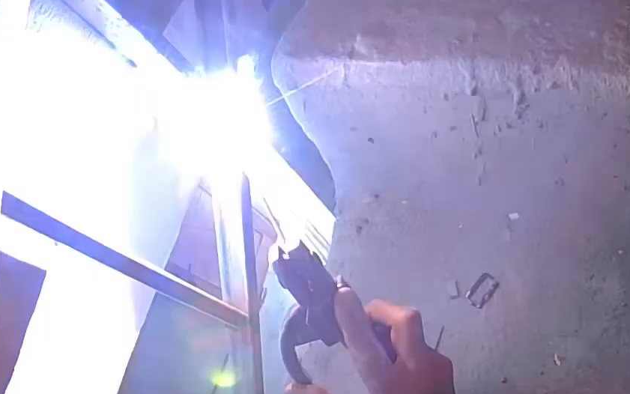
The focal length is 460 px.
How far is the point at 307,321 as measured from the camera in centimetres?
30.5

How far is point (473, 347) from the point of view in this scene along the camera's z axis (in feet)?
1.382

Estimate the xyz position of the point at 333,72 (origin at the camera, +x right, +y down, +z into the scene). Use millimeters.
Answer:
(18, -104, 376)

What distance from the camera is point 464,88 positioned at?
0.335 meters

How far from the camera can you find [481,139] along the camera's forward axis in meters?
0.379

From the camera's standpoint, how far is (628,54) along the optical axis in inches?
10.47

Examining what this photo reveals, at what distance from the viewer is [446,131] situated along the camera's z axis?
389 millimetres

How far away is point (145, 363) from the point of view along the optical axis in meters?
0.531

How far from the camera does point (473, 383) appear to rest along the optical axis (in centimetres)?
40.5

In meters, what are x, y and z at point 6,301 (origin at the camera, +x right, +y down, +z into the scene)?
(-0.181, 0.059, 0.223)

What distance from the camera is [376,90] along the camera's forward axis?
0.376 metres
